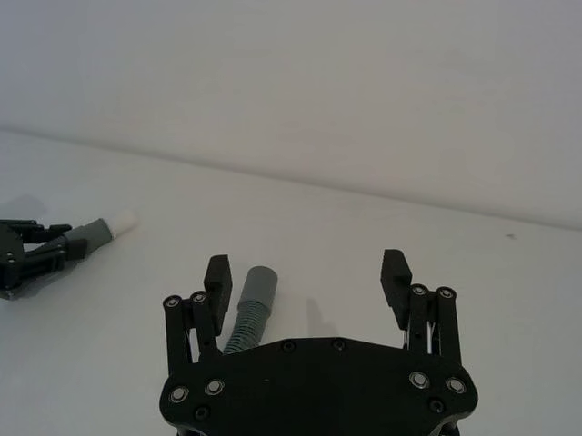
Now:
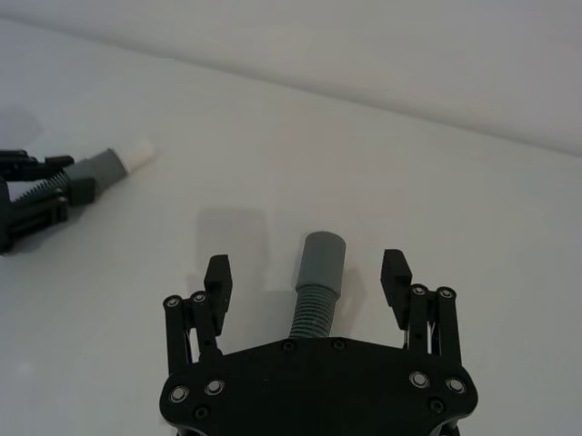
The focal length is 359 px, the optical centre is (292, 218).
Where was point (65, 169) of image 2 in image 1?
[64, 233]
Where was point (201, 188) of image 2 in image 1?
[172, 247]
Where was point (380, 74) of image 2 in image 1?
[312, 159]
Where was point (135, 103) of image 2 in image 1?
[122, 187]
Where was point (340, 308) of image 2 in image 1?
[279, 329]
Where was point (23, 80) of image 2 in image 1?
[33, 173]
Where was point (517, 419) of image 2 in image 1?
hidden
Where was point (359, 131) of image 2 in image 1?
[299, 201]
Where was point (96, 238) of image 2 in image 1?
[85, 286]
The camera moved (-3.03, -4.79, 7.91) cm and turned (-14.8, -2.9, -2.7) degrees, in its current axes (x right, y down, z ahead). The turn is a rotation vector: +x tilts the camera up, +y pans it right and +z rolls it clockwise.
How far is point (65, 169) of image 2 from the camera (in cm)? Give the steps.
Same point in image 1: (64, 233)
Lens distortion: small
With the camera's turn undone = (64, 233) rotated by (14.8, 2.9, 2.7) degrees = (85, 130)
Disparity in y = 130 - 169 = -39 px
Pixels from centre = 130 - 218 = -88 px
Depth = (focal length · move down - pixels from centre · move ahead) / disparity = (359 · (-4.79) - (-88) · 7.91) / (-39) = (-1719.61 - (-696.08)) / (-39) = -1023.53 / (-39) = 26.2 cm
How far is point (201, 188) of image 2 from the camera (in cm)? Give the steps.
Same point in image 1: (172, 247)
Lens distortion: small
With the camera's turn undone = (172, 247) rotated by (14.8, 2.9, 2.7) degrees = (191, 149)
Disparity in y = 149 - 188 = -39 px
Pixels from centre = 149 - 218 = -69 px
Depth = (focal length · move down - pixels from centre · move ahead) / disparity = (359 · (-4.79) - (-69) · 7.91) / (-39) = (-1719.61 - (-545.79)) / (-39) = -1173.82 / (-39) = 30.1 cm
